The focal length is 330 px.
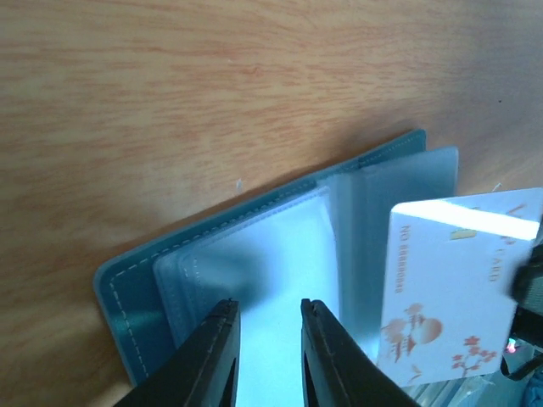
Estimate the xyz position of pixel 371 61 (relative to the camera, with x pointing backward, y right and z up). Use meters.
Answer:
(-0.131, 0.041, 0.055)

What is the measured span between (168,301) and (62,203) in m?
0.04

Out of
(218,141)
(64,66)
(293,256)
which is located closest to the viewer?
(64,66)

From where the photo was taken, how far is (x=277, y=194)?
0.360 feet

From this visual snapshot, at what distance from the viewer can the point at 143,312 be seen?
8.4 centimetres

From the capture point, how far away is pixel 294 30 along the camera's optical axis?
102 mm

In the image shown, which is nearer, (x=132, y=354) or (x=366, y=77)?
(x=132, y=354)

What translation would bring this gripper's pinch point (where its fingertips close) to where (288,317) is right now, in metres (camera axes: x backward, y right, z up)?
(-0.020, 0.006, -0.007)

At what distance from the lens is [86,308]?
7.8 centimetres

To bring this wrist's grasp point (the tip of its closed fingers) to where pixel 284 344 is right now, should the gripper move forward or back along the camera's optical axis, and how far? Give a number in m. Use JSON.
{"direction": "forward", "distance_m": 0.021}

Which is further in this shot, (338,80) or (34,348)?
(338,80)

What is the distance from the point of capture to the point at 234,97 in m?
0.09

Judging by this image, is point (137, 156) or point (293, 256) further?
point (293, 256)

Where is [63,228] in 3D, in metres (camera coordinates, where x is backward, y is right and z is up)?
(-0.071, -0.044, -0.006)

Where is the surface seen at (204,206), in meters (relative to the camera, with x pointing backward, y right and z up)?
(-0.094, -0.018, -0.002)

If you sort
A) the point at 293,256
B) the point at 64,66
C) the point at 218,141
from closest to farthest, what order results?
the point at 64,66 < the point at 218,141 < the point at 293,256

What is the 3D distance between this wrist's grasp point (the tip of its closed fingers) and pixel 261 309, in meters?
0.01

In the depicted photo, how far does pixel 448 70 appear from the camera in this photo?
0.18 m

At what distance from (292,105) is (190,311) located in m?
0.07

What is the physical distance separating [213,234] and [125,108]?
0.04m

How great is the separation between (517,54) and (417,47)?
0.508 ft

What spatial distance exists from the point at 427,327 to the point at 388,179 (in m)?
0.06

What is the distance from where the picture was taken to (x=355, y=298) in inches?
5.59

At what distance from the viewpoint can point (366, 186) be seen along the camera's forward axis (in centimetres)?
13.0

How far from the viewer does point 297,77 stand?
10.7 centimetres

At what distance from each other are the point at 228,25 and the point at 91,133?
45mm

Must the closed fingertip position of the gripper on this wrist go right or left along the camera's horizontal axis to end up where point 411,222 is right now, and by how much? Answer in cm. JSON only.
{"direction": "right", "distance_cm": 5.0}
